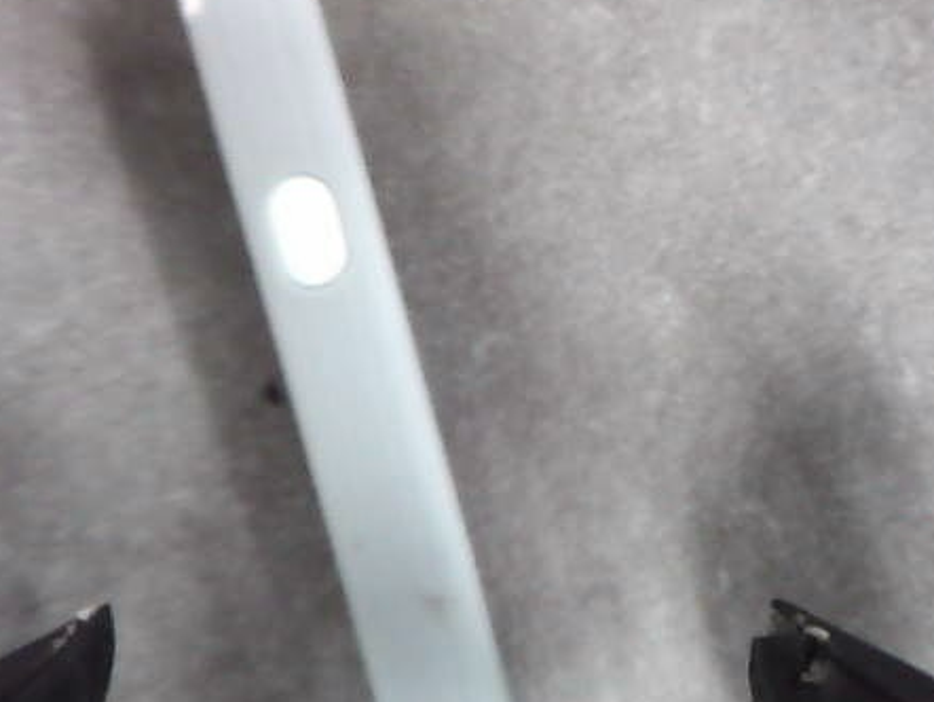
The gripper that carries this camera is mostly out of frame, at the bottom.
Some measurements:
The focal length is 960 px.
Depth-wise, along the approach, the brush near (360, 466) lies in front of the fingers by 3.5 cm.
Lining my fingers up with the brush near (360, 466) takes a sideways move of 1.4 cm left.
